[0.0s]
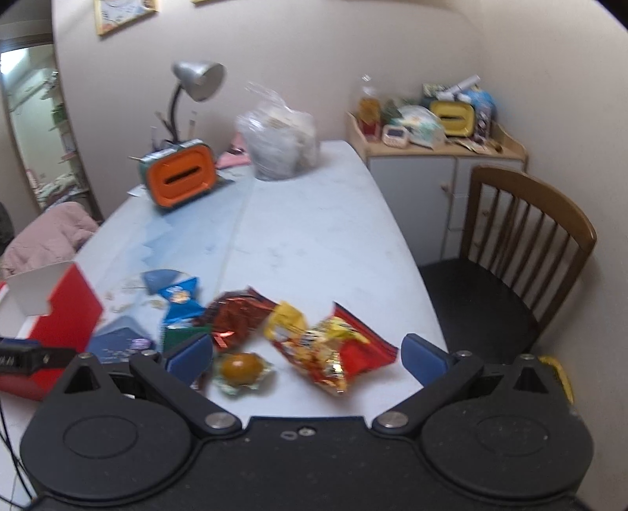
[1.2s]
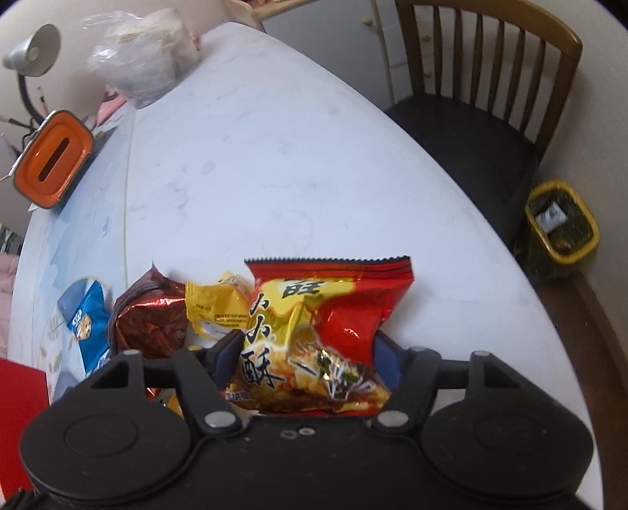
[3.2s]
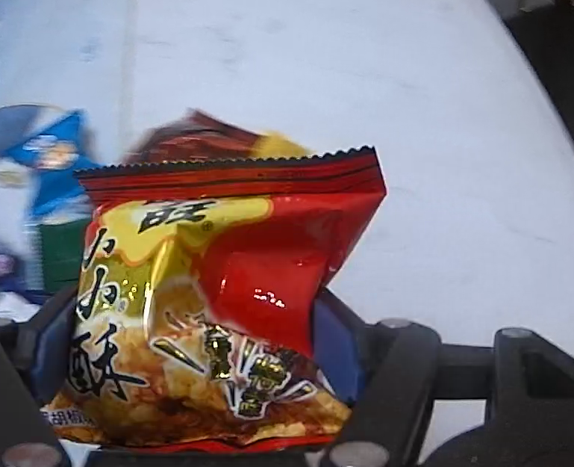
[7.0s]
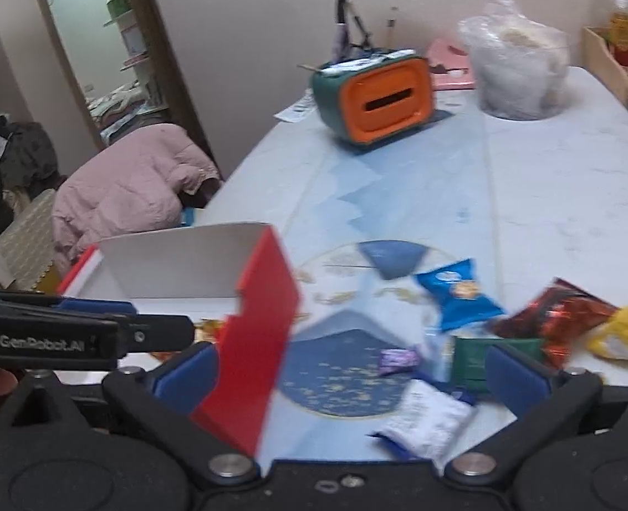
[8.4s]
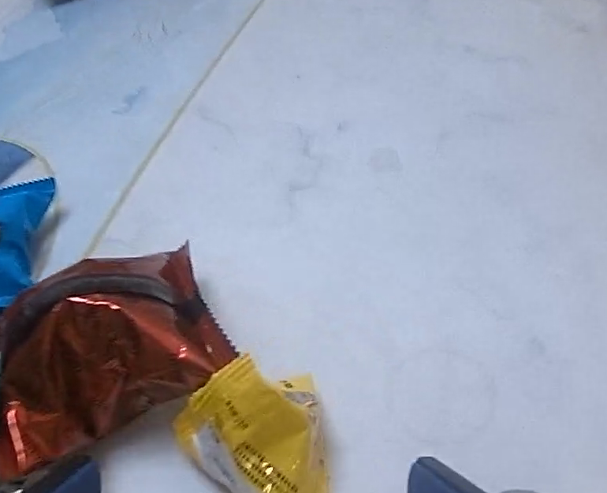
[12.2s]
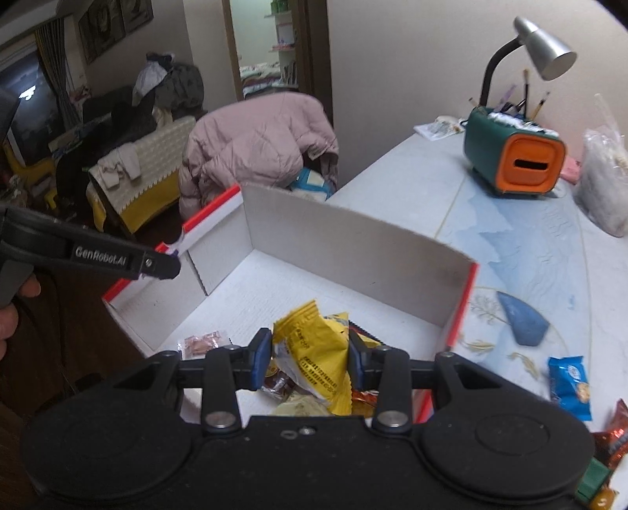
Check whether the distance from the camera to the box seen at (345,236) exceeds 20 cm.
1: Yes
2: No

1: Yes

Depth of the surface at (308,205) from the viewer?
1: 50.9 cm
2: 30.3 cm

2: 30.3 cm

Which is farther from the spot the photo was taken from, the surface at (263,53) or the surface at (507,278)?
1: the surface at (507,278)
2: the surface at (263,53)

2: the surface at (263,53)

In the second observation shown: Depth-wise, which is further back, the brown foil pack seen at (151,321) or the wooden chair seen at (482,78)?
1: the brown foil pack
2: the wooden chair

2: the wooden chair

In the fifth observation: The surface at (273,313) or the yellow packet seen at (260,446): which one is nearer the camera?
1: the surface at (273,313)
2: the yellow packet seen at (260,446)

2: the yellow packet seen at (260,446)

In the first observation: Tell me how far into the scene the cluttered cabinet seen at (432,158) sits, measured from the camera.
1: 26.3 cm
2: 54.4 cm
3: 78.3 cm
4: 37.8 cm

3: 78.3 cm

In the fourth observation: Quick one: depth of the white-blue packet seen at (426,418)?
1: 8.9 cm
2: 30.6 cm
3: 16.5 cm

2: 30.6 cm

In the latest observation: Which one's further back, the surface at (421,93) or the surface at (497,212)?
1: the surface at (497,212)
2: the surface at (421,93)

2: the surface at (421,93)

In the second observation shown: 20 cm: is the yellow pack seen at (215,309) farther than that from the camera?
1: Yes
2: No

2: No

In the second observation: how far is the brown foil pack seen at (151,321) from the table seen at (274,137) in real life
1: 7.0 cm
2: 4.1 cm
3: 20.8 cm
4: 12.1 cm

3: 20.8 cm

